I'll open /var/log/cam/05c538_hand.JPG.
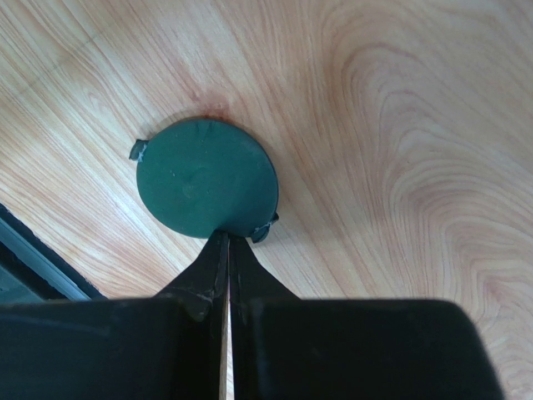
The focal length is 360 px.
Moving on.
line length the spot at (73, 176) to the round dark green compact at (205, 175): 5.9 centimetres
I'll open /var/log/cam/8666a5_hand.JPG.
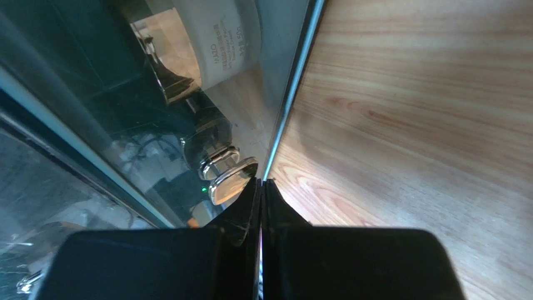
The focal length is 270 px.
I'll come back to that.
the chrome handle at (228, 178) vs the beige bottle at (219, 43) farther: the chrome handle
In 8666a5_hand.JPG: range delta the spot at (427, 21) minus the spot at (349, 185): -6.7 centimetres
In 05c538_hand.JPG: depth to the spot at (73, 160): 13.6 centimetres
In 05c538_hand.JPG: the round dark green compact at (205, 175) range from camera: 12.7 centimetres
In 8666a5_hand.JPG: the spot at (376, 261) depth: 3.2 centimetres
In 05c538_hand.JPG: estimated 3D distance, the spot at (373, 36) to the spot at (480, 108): 3.8 centimetres
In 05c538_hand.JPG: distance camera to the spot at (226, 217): 13.5 centimetres
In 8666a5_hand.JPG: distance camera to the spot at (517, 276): 7.9 centimetres
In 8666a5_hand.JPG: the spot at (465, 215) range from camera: 8.3 centimetres
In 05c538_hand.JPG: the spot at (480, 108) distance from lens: 10.9 centimetres
